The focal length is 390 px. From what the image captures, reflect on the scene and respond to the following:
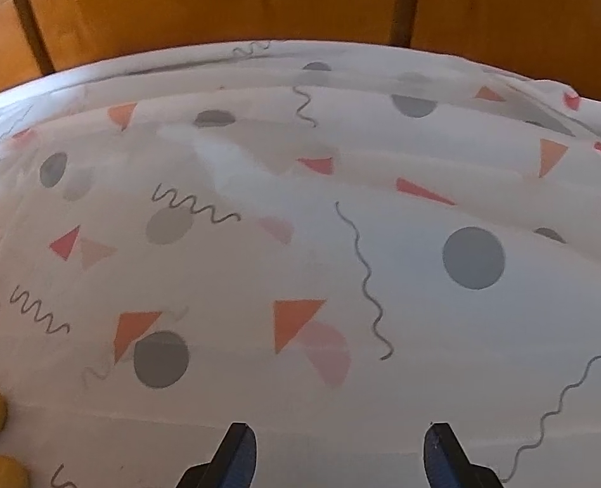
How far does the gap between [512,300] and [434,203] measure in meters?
0.062

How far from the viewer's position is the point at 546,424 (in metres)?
0.142

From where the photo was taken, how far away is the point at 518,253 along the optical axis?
16.3 cm

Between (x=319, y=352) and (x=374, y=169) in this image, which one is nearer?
(x=319, y=352)

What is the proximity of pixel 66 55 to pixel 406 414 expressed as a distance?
46.9cm

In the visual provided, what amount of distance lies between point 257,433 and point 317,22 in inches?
13.12

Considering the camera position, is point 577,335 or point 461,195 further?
point 461,195

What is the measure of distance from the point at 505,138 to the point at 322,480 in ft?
0.779

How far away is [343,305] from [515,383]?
0.095 meters

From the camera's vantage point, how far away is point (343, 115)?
248mm

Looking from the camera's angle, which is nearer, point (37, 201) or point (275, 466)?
point (275, 466)

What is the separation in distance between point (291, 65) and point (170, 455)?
0.311 m

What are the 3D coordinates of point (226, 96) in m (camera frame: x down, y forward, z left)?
(-0.106, 0.260, 0.053)

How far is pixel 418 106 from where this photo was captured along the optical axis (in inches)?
9.43

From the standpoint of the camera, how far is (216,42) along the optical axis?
341 millimetres

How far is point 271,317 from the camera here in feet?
0.621

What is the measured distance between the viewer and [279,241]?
219 mm

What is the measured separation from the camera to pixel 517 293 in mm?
165

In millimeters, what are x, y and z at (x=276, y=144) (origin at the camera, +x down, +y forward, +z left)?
(-65, 246, 16)

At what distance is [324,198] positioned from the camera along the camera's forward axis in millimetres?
206

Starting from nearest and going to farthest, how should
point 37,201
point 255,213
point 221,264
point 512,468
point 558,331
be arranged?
point 512,468
point 558,331
point 221,264
point 255,213
point 37,201

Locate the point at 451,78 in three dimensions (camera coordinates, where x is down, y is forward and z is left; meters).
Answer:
(-0.155, 0.312, -0.128)

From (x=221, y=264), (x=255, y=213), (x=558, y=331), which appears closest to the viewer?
(x=558, y=331)
